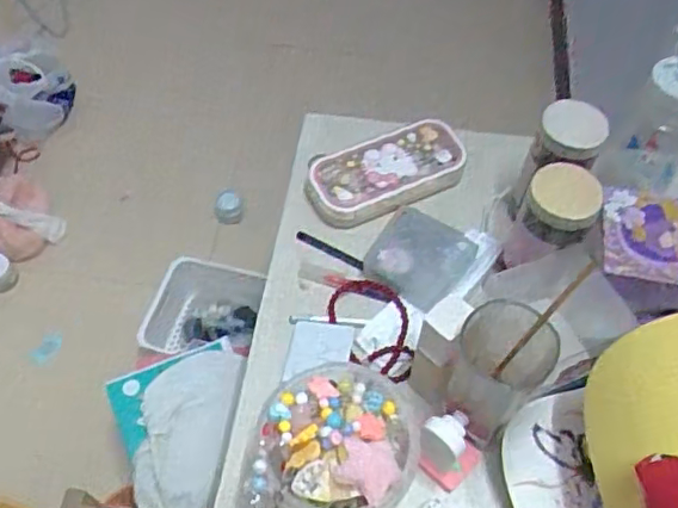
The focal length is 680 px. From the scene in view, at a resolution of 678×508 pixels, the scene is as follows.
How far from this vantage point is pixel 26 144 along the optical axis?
5.660ft

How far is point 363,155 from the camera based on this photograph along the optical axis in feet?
2.364

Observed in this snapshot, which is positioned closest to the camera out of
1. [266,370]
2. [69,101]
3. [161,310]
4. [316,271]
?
[266,370]

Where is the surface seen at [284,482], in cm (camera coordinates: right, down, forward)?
(-3.5, 14.8, 44.1)

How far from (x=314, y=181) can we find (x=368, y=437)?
0.321m

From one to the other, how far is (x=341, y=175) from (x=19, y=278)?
1.095 m

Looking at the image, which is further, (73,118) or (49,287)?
(73,118)

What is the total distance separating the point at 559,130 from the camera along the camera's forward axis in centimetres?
60.8

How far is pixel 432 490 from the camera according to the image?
21.42 inches

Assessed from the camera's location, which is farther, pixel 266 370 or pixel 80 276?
pixel 80 276

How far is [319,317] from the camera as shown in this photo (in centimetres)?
63.5

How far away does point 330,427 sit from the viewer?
453 millimetres

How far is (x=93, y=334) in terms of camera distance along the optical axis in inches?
60.46

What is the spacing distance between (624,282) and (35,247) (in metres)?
1.320

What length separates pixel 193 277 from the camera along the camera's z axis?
1418mm

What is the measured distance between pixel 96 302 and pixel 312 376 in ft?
3.903

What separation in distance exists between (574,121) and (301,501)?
0.408 meters

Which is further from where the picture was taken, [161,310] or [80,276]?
[80,276]

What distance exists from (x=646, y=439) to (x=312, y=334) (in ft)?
0.940

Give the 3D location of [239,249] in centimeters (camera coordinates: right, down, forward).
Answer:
(-24.0, -1.0, 164.2)

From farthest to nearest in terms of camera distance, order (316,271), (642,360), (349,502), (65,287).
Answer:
1. (65,287)
2. (316,271)
3. (642,360)
4. (349,502)

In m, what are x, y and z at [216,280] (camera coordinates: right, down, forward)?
(-0.255, 0.056, 1.423)

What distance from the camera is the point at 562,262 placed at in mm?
585
